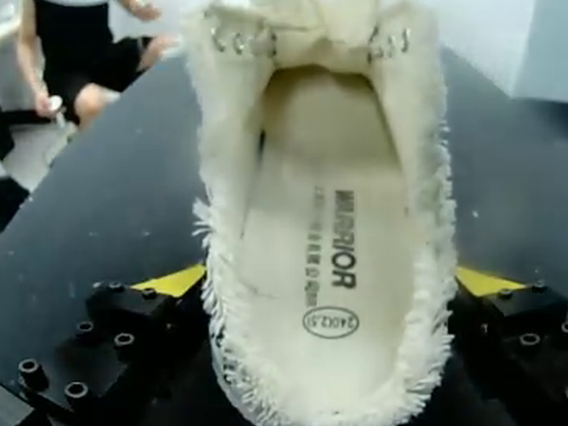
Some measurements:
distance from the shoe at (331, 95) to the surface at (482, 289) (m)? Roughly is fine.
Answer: 0.13 m
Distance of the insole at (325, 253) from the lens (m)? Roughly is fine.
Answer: 0.12 m
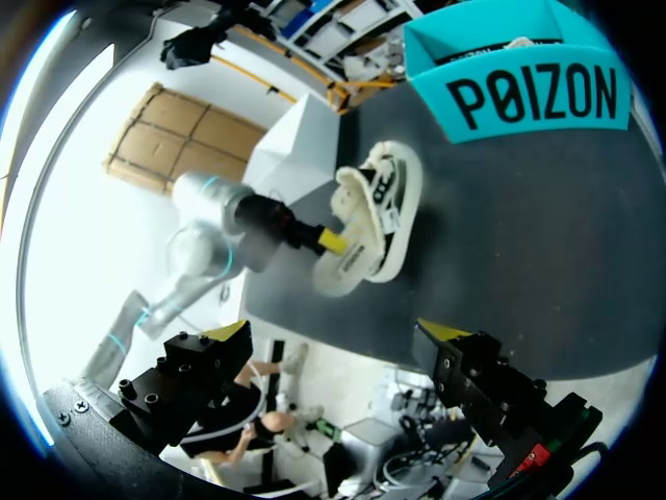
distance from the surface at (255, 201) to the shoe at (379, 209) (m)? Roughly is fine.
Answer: 0.19 m
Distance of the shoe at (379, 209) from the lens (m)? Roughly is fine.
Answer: 0.31 m
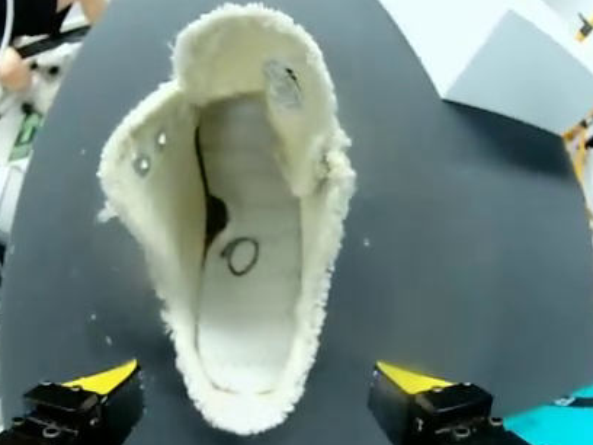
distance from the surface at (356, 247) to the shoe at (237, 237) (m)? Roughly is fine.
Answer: 0.08 m
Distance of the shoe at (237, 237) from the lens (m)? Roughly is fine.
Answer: 0.19 m
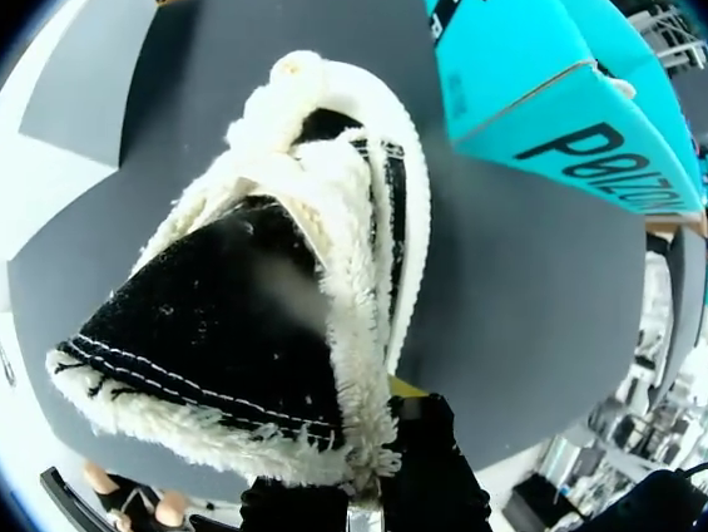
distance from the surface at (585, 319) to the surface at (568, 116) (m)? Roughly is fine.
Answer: 0.27 m
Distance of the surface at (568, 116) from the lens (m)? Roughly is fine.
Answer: 0.10 m
